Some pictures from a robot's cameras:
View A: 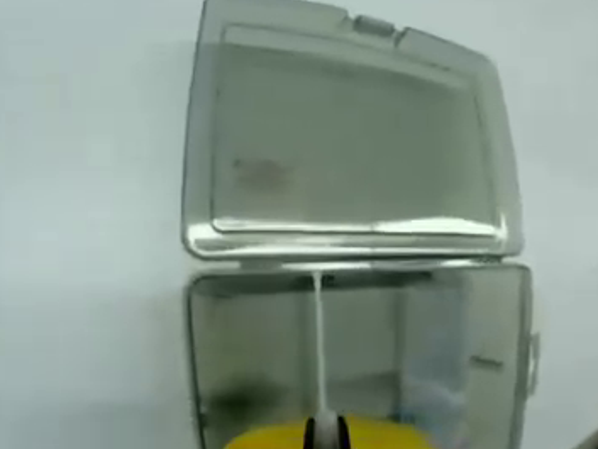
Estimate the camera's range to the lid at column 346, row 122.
Relative to the camera, the lid at column 346, row 122 sits at a depth of 16.6 centimetres.

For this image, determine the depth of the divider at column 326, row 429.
The camera is separated from the divider at column 326, row 429 by 9.8 centimetres.

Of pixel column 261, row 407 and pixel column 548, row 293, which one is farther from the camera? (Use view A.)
Between pixel column 548, row 293 and pixel column 261, row 407, the object deeper in the scene is pixel column 548, row 293.

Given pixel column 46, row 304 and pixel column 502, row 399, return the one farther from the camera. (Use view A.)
Given pixel column 46, row 304 and pixel column 502, row 399, the farther one from the lens is pixel column 502, row 399.

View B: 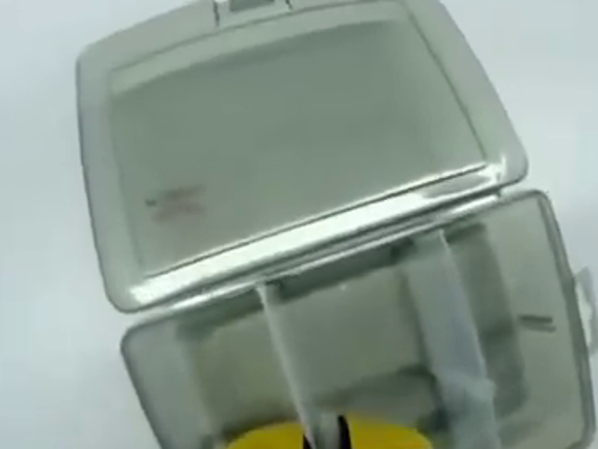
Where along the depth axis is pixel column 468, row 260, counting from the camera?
In camera coordinates, pixel column 468, row 260 has a depth of 15.6 centimetres.

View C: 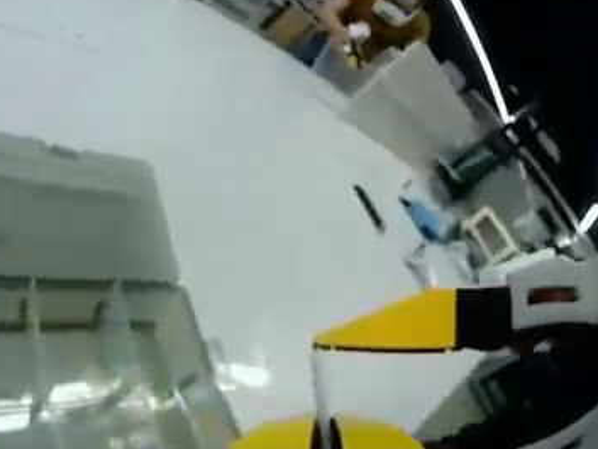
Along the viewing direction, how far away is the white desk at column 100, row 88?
The white desk at column 100, row 88 sits 36.5 centimetres from the camera.

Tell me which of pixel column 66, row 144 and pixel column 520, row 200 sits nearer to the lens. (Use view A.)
Between pixel column 66, row 144 and pixel column 520, row 200, the one that comes first in depth is pixel column 66, row 144.

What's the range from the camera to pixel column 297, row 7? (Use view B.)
The range from the camera to pixel column 297, row 7 is 14.4 centimetres.

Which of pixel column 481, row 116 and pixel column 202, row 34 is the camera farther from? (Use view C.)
Seen from the camera, of pixel column 481, row 116 and pixel column 202, row 34 the further one is pixel column 481, row 116.

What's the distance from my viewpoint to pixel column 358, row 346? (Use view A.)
The distance from the camera to pixel column 358, row 346 is 17.4 centimetres.

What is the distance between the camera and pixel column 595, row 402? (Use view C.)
The distance from the camera to pixel column 595, row 402 is 9.4 centimetres.

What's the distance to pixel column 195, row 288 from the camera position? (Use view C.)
The estimated depth of pixel column 195, row 288 from the camera is 29.9 centimetres.

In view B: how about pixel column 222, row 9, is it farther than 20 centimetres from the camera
no

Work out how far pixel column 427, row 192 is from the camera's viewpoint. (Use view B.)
The camera is separated from pixel column 427, row 192 by 13.3 centimetres.

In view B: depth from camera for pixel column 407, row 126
Seen from the camera, pixel column 407, row 126 lies at a depth of 14.5 centimetres.

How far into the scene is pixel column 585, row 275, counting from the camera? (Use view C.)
Seen from the camera, pixel column 585, row 275 lies at a depth of 10.8 centimetres.

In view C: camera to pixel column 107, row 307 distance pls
The distance between the lens and pixel column 107, row 307 is 19.5 centimetres.

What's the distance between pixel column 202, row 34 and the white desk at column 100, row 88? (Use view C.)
The segment joining pixel column 202, row 34 and the white desk at column 100, row 88 has a length of 46.7 centimetres.

